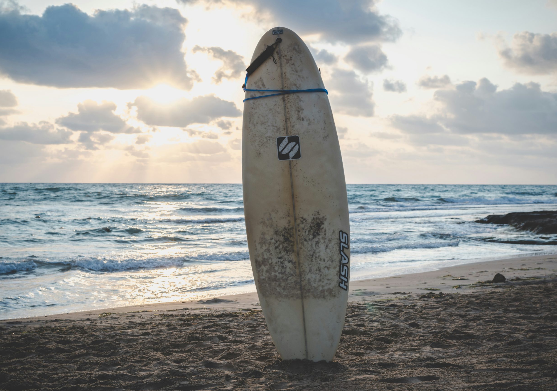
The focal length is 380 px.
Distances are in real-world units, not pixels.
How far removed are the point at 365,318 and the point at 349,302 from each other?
870 millimetres

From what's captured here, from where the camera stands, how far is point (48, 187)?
48573 mm

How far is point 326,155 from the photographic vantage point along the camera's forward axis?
2947mm

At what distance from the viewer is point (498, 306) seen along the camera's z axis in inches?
172

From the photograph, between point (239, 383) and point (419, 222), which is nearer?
point (239, 383)

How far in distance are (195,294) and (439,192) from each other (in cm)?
4727

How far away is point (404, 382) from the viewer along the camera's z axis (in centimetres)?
244

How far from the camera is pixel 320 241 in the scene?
9.62 ft

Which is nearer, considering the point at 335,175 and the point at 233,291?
the point at 335,175

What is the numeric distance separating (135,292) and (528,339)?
5.41m

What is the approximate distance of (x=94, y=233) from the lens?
12.7 metres

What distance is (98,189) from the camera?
45.0m

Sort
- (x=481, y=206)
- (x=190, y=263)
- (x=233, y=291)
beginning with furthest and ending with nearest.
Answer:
1. (x=481, y=206)
2. (x=190, y=263)
3. (x=233, y=291)

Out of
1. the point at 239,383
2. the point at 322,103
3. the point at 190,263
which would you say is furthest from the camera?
the point at 190,263

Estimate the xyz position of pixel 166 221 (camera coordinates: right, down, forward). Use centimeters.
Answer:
(-519, 121, 1754)

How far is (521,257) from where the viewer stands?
867 cm

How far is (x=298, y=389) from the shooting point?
2.41m

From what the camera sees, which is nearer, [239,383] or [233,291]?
[239,383]

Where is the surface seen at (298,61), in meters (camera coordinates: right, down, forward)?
(0.16, -1.08, 3.03)

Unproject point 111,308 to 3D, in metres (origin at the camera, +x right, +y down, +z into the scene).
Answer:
(-2.27, 1.54, 5.13)

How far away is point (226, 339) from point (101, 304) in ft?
9.19

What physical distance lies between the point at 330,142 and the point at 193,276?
17.1 ft

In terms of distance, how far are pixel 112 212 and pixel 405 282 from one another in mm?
17560
